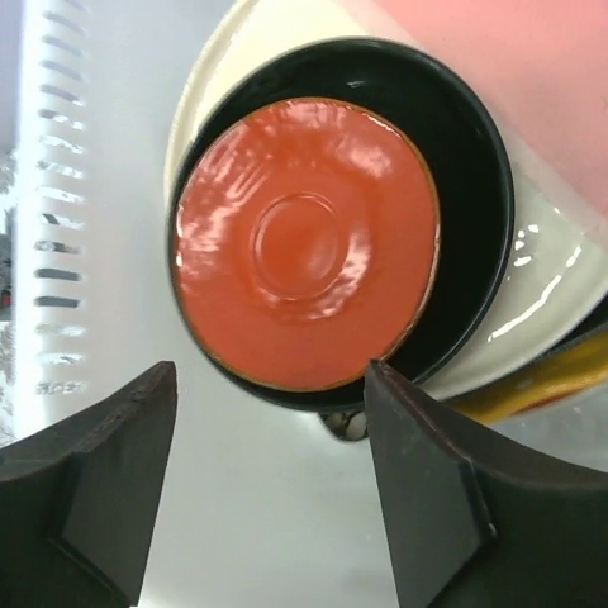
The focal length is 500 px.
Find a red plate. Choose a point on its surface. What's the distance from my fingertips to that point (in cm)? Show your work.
Where the fingertips would meet: at (270, 373), depth ≈ 14.9 cm
Red plate: at (307, 243), depth ≈ 19.7 cm
Ahead = object depth − fingertip depth = 19.7 − 14.9 = 4.8 cm
Right of the fingertips ≈ 1.4 cm
Down from the fingertips ≈ -4.5 cm
Total distance = √(ahead² + right² + down²) = √(4.8² + 1.4² + (-4.5)²) = 6.7 cm
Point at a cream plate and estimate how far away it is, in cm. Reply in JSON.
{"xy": [576, 89], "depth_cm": 16.9}
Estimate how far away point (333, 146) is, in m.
0.193
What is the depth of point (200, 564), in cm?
18.5
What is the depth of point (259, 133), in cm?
20.5
